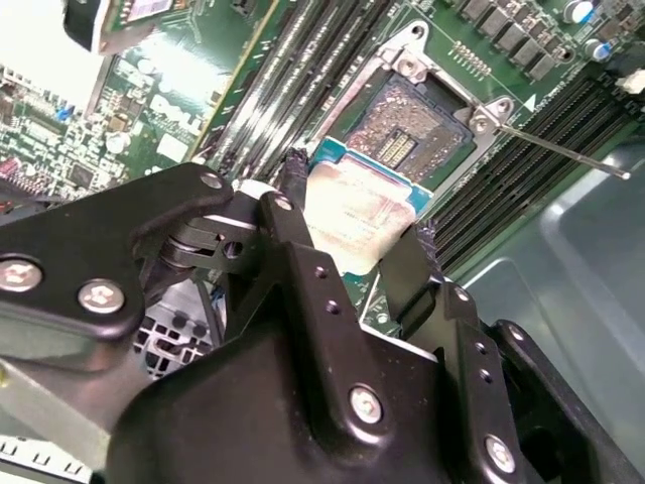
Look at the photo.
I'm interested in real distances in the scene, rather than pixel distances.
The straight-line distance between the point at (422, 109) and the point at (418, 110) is 2 mm.
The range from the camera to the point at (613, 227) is 187 mm.
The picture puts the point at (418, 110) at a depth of 190 mm.
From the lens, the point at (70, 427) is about 56 mm away.
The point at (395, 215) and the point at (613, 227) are 119 mm apart.
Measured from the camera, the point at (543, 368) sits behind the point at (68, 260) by 39 mm.
